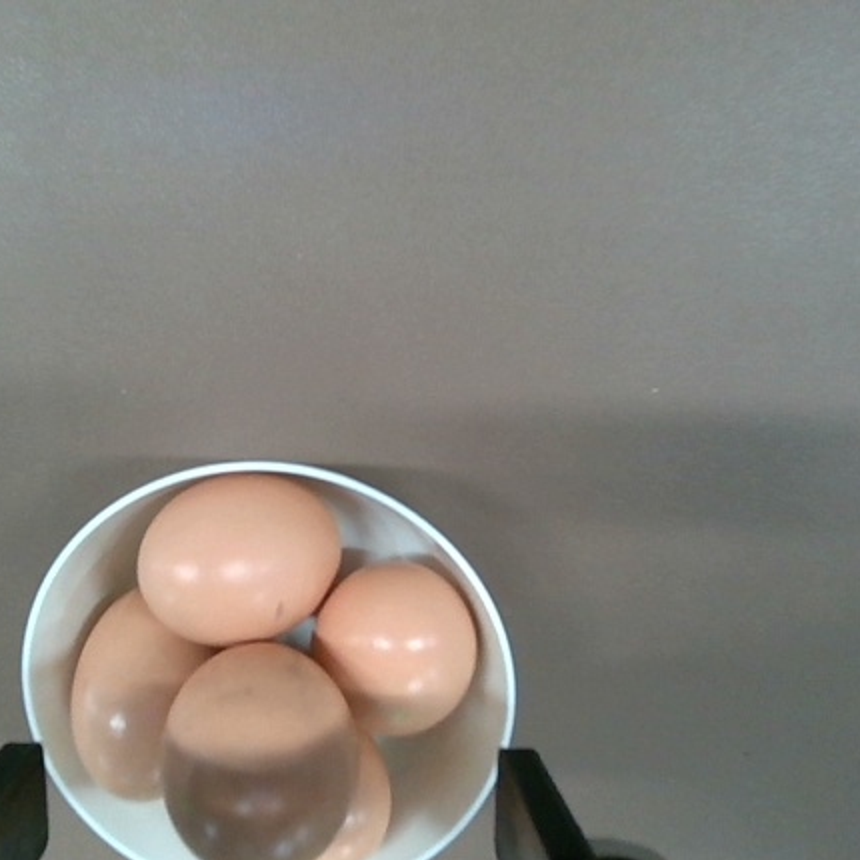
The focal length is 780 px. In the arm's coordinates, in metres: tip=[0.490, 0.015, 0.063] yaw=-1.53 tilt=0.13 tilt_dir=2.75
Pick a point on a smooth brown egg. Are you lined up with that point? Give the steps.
Smooth brown egg: at (259, 731)
Where the gripper would land: (277, 764)
Error right in the image ~ -0.004 m
Error up in the image ~ 0.008 m
Image right, in the arm's axes = (cos(yaw), sin(yaw)) = (cos(-1.53), sin(-1.53)) = (0.041, -0.999)
Image up, in the arm's axes = (-sin(yaw), cos(yaw)) = (0.999, 0.041)
Move = error right * image right + error up * image up = -0.004 * (0.041, -0.999) + 0.008 * (0.999, 0.041) = (0.008, 0.004) m
New position = tip + move = (0.490, 0.015) + (0.008, 0.004) = (0.498, 0.019) m
Length of the move = sqrt(0.008**2 + 0.004**2) = 0.009 m
Lined up (within 0.02 m)? 0.009 < 0.02, so yes
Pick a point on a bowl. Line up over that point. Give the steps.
Bowl: at (447, 765)
Where the gripper would land: (277, 764)
Error right in the image ~ 0.040 m
Error up in the image ~ -0.024 m
Image right, in the arm's axes = (cos(yaw), sin(yaw)) = (cos(-1.53), sin(-1.53)) = (0.041, -0.999)
Image up, in the arm's axes = (-sin(yaw), cos(yaw)) = (0.999, 0.041)
Move = error right * image right + error up * image up = 0.040 * (0.041, -0.999) + (-0.024) * (0.999, 0.041) = (-0.022, -0.041) m
New position = tip + move = (0.490, 0.015) + (-0.022, -0.041) = (0.468, -0.026) m
Length of the move = sqrt((-0.022)**2 + (-0.041)**2) = 0.047 m
Lined up before the move (within 0.02 m)? 0.047 >= 0.02, so no
